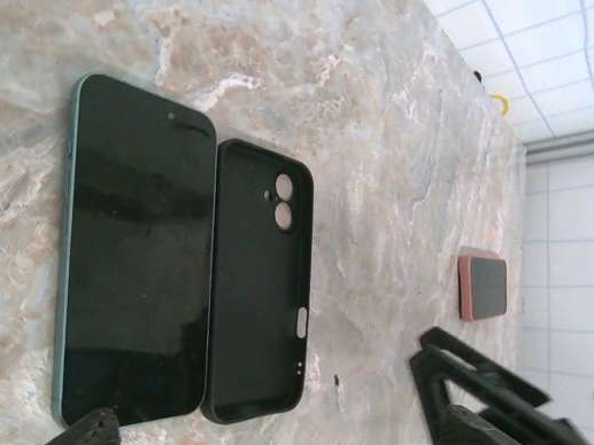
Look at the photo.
**Which vertical edge of the picture, left or right, is furthest from the phone?**
right

**In the unaltered camera image, is the phone to the right or left of the gripper?**
left

